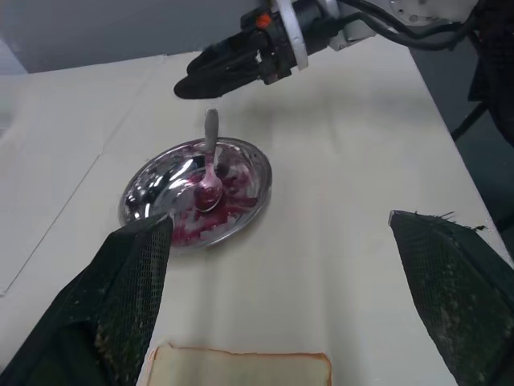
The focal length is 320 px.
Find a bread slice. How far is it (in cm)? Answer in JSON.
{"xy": [175, 366], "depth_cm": 20.1}
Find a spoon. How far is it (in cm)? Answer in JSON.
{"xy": [207, 193], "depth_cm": 29.5}
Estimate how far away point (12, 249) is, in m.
0.309
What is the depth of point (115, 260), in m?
0.067
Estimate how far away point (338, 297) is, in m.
0.213
